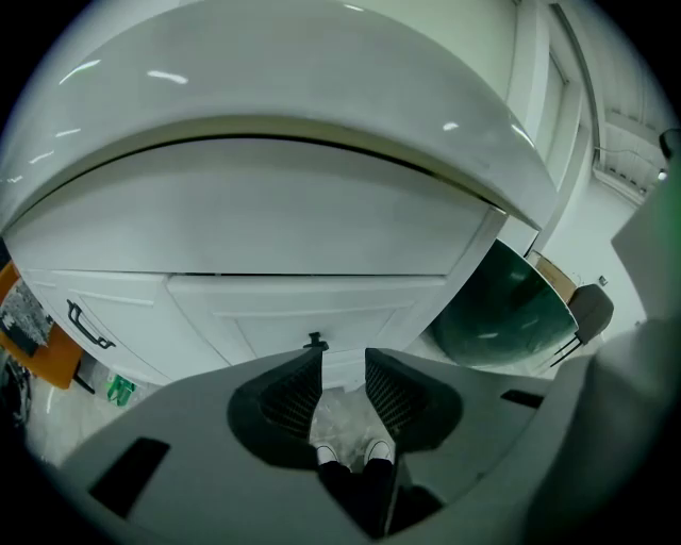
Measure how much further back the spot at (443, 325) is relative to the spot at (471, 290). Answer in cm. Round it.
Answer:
23 cm
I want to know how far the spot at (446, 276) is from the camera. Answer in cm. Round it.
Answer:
18 cm
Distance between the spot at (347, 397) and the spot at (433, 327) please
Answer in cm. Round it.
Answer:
60 cm
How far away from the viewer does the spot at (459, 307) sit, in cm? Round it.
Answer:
60 cm
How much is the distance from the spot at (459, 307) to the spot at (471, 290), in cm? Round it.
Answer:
13 cm
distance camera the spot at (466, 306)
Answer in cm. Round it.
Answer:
57 cm
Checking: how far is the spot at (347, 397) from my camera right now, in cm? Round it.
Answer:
56 cm
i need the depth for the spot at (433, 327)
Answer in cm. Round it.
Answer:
82 cm
